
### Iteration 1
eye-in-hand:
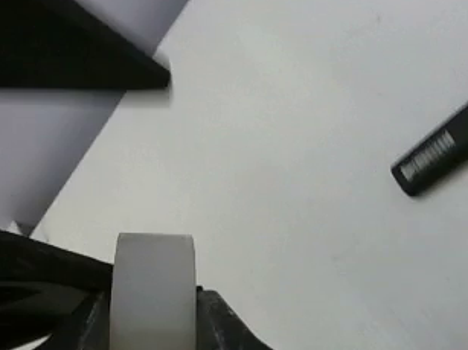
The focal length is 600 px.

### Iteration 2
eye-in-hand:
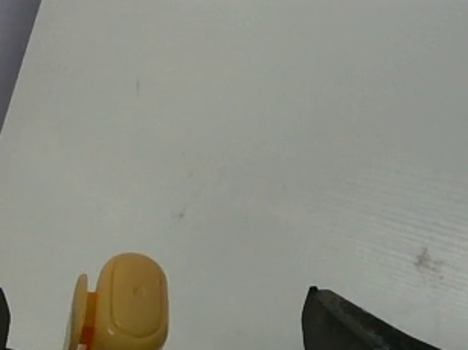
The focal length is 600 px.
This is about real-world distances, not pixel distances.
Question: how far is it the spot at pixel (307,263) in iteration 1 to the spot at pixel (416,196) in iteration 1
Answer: about 8.1cm

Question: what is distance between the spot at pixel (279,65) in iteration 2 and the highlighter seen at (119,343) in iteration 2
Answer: about 37.5cm

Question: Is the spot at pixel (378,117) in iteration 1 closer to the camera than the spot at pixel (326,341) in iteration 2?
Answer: no

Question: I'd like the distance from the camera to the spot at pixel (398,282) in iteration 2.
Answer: about 38.0cm

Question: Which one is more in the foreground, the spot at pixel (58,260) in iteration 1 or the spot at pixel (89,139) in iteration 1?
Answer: the spot at pixel (58,260) in iteration 1

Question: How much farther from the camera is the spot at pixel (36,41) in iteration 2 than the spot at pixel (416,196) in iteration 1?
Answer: 29.0cm

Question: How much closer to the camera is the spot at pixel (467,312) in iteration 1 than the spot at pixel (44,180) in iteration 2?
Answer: 26.7cm

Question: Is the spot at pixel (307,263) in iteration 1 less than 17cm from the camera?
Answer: no

